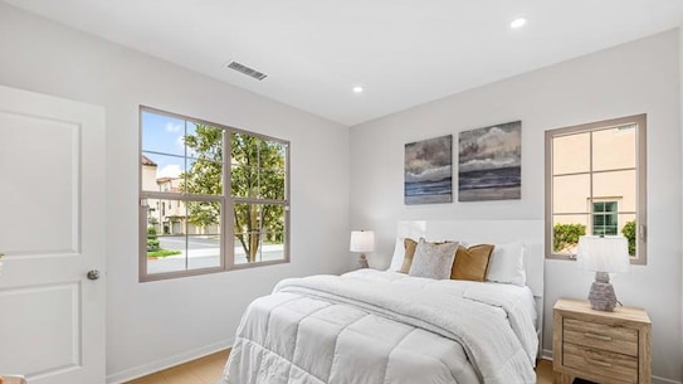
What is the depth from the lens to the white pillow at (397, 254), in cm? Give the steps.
Opposite edges: (403, 237), (394, 271)
Physical size parallel to the image plane ≈ 38.9 cm
Size in the image = √((403 - 394)² + (271 - 237)²) = 35 px
Focal length ≈ 310 px
Distance = focal length × physical size / size in the image = 310 × 38.9 / 35 = 344.5 cm
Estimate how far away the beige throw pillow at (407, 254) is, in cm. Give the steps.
Opposite edges: (410, 238), (405, 273)
Physical size parallel to the image plane ≈ 37.4 cm
Size in the image = √((410 - 405)² + (273 - 238)²) = 35 px
Distance = focal length × physical size / size in the image = 310 × 37.4 / 35 = 331.3 cm
